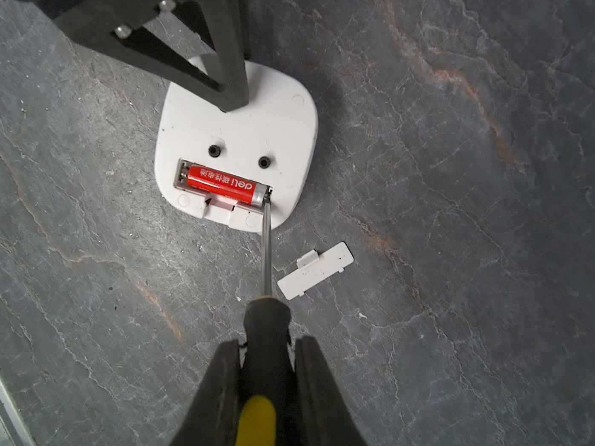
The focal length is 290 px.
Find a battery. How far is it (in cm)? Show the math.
Position in the image: (214, 181)
Endpoints: (179, 171), (264, 197)
Size in pixels = √((264 − 179)² + (197 − 171)²) = 89 px
True size ≈ 5.3 cm
Depth = focal length × true size ÷ size in pixels = 290 × 5.3 ÷ 89 = 17.3 cm
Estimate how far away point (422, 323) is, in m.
0.223
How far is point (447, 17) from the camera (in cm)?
18.7
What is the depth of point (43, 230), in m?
0.222
